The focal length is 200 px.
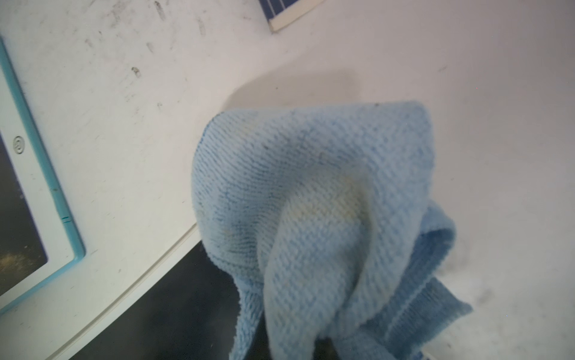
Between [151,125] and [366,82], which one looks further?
[151,125]

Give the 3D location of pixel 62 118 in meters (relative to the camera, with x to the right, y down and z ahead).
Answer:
(-0.169, -0.042, 0.150)

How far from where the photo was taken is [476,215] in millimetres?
93

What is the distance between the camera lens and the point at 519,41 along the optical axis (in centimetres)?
8.7

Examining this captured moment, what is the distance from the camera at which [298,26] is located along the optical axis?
108 millimetres

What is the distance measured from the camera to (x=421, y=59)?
3.77 inches

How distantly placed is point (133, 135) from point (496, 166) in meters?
0.204

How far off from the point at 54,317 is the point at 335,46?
0.271m

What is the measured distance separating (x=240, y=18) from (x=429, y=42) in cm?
10.0

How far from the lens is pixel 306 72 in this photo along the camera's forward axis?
0.108 metres

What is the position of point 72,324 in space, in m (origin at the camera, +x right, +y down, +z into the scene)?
(-0.166, 0.103, 0.154)

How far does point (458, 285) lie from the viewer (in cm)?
9.6

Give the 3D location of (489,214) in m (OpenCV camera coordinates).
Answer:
(0.091, 0.015, 0.092)

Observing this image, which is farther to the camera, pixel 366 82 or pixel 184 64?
pixel 184 64

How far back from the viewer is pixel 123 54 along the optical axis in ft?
0.445

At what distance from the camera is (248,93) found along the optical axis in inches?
4.56

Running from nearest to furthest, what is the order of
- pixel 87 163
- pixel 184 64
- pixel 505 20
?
1. pixel 505 20
2. pixel 184 64
3. pixel 87 163

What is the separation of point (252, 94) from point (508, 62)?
0.395 ft

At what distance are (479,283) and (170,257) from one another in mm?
170

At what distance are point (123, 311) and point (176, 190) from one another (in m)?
0.092

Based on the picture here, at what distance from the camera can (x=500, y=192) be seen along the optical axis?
90 mm

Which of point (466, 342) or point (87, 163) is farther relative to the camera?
point (87, 163)

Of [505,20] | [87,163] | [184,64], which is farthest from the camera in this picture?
[87,163]
